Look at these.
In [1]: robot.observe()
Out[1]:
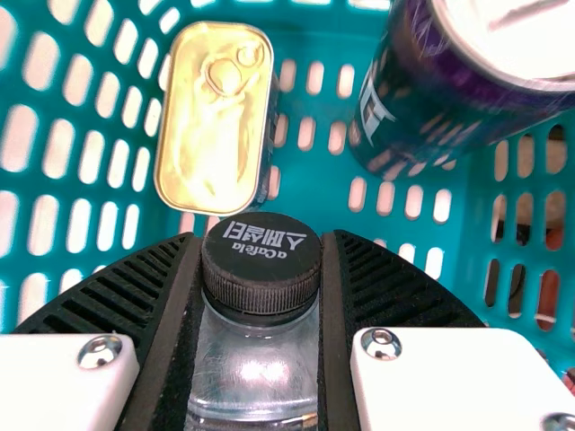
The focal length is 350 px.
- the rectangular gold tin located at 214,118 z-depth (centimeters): 18.4
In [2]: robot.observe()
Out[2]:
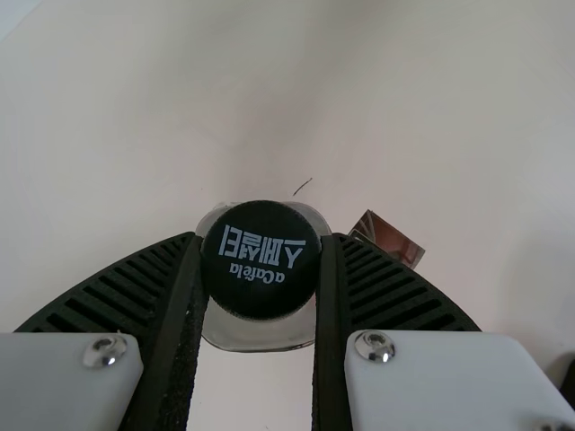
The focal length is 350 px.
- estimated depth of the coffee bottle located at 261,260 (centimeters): 11.2
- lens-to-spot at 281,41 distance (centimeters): 33.6
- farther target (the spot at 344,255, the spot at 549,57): spot at 549,57
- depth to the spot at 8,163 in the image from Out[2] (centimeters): 30.7
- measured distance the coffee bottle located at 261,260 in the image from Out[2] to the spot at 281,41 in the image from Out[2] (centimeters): 28.7
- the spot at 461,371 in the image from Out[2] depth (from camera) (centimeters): 6.2
